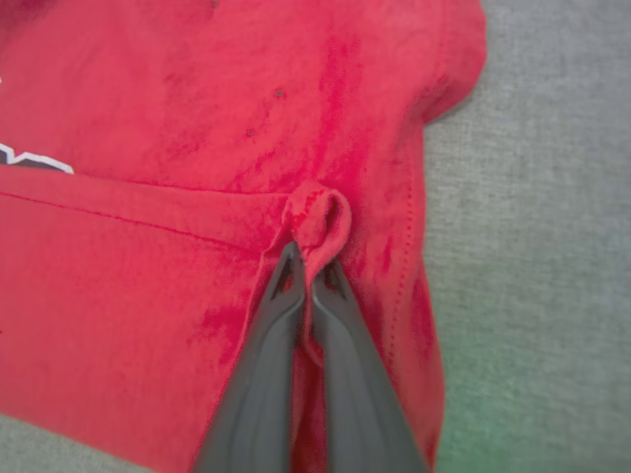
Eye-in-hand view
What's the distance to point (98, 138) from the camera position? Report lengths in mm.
123 mm.
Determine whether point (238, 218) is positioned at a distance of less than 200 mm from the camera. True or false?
True.
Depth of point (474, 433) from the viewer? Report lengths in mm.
88 mm.
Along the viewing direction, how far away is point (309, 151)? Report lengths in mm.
108 mm.
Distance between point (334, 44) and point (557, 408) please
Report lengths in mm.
134 mm.
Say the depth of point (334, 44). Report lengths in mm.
115 mm.
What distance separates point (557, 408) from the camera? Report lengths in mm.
87 mm.
